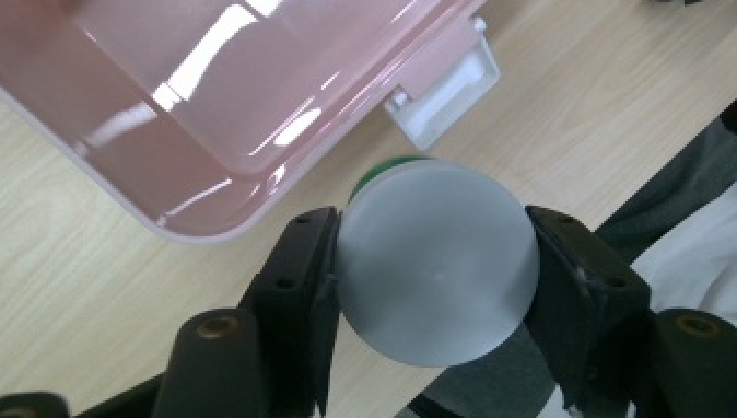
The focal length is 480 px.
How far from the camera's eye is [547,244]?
8.9 centimetres

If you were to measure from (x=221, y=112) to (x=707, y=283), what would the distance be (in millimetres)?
400

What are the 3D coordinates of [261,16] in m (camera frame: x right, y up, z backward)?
(-0.059, 0.107, -0.266)

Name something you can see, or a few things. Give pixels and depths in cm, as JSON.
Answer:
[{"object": "small container", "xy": [436, 259], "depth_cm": 9.2}]

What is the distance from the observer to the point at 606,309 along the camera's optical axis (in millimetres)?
71

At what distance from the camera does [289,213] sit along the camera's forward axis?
0.962ft

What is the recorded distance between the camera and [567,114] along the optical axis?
306 millimetres

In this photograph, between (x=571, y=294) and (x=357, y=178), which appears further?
(x=357, y=178)

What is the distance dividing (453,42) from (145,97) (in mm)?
183

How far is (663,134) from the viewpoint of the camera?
319 mm

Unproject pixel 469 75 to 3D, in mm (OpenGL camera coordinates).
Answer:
(39, 51, -182)

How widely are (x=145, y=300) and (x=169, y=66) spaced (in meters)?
0.139

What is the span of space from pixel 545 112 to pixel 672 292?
0.209 metres

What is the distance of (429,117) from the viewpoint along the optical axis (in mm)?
185

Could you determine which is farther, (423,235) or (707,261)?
(707,261)

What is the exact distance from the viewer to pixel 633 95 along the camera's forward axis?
12.19 inches

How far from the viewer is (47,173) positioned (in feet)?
0.881

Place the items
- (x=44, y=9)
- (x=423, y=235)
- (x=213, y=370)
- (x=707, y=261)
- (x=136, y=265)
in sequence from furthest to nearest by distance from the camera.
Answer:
(x=707, y=261)
(x=136, y=265)
(x=44, y=9)
(x=423, y=235)
(x=213, y=370)
